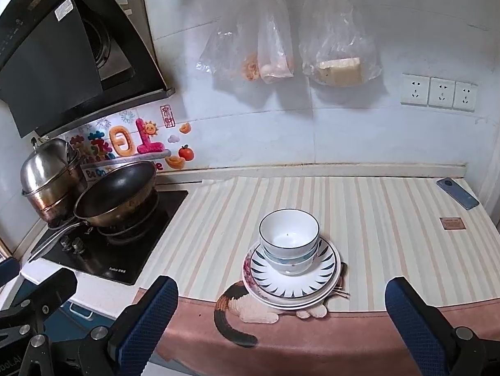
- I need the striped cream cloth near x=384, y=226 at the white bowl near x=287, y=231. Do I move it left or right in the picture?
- Left.
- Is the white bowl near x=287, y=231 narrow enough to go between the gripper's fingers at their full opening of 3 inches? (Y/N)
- N.
